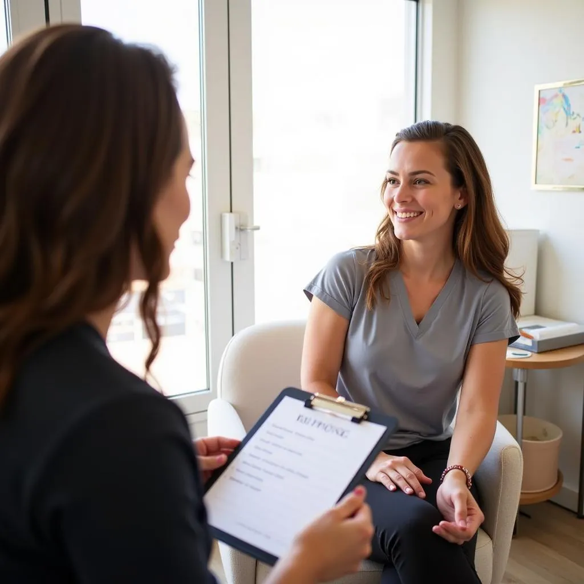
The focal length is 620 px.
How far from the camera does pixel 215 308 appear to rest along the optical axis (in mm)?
2432

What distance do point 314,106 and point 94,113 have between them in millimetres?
2156

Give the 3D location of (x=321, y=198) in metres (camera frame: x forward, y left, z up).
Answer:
(2.72, -0.13, 0.41)

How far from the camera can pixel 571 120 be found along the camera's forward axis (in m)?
2.38

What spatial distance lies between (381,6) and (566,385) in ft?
6.05

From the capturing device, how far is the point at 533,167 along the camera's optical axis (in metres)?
2.56

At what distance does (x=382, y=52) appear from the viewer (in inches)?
112

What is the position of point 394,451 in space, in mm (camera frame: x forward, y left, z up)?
(1605, -265, -412)

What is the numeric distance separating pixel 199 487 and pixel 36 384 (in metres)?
0.20

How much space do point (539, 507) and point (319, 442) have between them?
1.99 m

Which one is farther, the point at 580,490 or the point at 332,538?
the point at 580,490

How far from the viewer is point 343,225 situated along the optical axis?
2.80 m

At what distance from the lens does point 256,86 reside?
2.47 metres

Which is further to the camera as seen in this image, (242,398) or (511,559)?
(511,559)

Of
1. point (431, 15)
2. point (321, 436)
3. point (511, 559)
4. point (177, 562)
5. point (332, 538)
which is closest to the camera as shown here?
point (177, 562)

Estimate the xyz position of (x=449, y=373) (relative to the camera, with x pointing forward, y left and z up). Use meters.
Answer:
(1.62, -0.41, -0.21)

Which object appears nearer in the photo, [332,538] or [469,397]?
[332,538]

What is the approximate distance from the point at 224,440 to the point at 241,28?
1.78m

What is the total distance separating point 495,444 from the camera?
5.07 feet

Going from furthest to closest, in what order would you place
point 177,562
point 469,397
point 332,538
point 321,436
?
1. point 469,397
2. point 321,436
3. point 332,538
4. point 177,562

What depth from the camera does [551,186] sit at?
2.49 meters

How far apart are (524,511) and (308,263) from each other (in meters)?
1.36

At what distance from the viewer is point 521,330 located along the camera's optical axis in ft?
7.57
